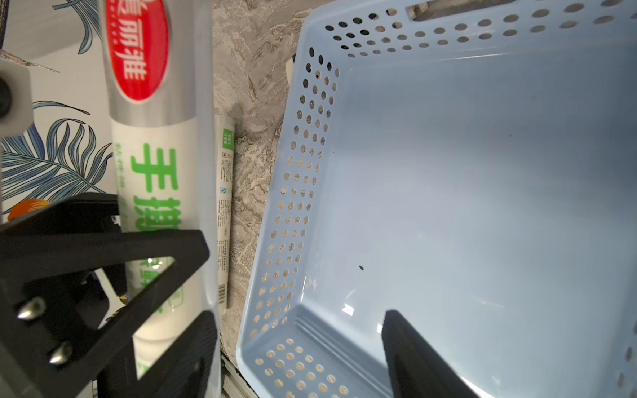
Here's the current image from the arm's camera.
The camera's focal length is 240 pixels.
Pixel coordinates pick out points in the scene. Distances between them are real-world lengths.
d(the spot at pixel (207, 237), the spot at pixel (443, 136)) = 20.9 cm
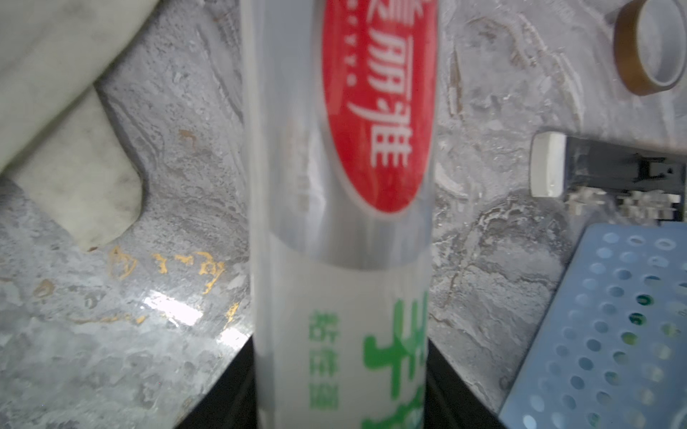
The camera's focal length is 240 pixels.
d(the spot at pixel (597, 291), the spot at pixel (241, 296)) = 28.3 cm
